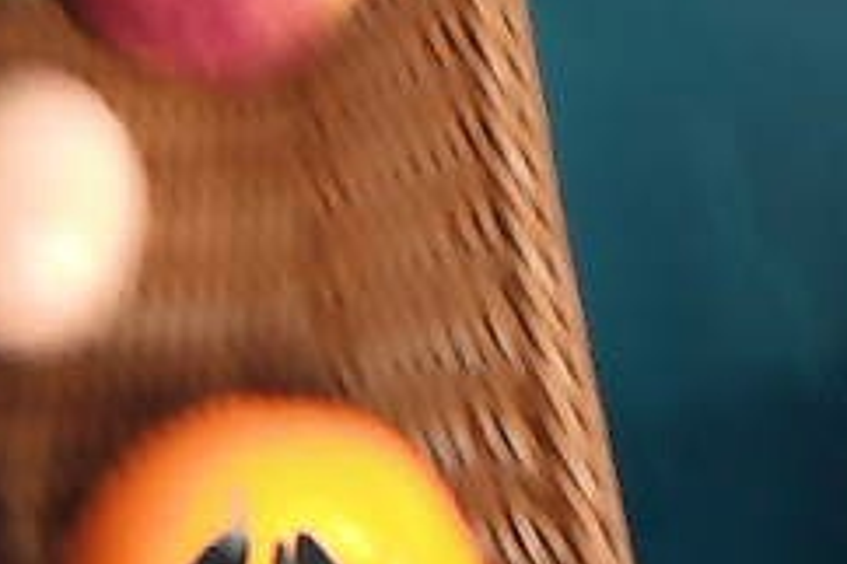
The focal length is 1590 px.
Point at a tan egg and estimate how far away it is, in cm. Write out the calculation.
Pixel: (33, 173)
Endpoints: (31, 68), (31, 355)
Apparent size = 355 − 68 = 287 px
Physical size ≈ 5.9 cm
Depth = focal length × physical size ÷ apparent size = 1590 × 5.9 ÷ 287 = 32.7 cm
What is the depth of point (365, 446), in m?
0.291
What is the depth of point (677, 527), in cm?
38.3
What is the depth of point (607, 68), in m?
0.430
